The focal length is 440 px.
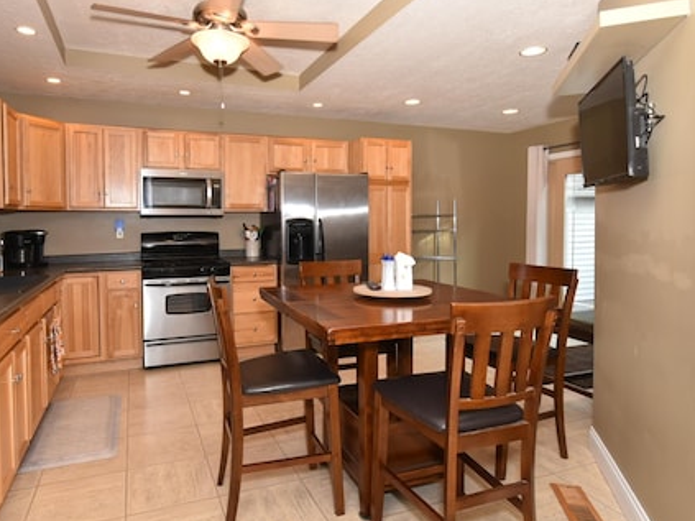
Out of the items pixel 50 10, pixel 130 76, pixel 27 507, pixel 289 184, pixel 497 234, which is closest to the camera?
pixel 27 507

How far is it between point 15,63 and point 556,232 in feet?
18.2

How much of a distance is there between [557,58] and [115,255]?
4.18 metres

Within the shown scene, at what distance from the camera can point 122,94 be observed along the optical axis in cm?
375

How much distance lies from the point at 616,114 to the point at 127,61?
3.26 m

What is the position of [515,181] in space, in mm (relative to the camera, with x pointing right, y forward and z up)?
(2116, 5861, 1034)

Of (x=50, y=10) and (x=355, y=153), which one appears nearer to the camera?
(x=50, y=10)

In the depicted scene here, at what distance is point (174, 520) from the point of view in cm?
194

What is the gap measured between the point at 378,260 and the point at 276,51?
2.41 meters

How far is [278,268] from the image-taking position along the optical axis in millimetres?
4236

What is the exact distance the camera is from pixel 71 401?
311 cm

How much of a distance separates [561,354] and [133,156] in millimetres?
3739

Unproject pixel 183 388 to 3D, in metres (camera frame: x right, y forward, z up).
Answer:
(-1.32, 3.45, -1.01)

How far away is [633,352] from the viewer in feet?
6.87

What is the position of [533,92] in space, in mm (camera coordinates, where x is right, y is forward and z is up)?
(1662, 4115, 1538)

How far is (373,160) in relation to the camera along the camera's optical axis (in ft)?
15.5

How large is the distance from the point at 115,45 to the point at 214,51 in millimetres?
1306

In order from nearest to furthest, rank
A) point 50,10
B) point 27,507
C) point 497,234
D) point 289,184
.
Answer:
point 27,507 < point 50,10 < point 289,184 < point 497,234

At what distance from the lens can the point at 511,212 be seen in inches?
233

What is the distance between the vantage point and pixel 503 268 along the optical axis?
20.0 feet

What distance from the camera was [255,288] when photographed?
4.19 meters

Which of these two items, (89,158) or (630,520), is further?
(89,158)

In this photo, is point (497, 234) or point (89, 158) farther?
point (497, 234)
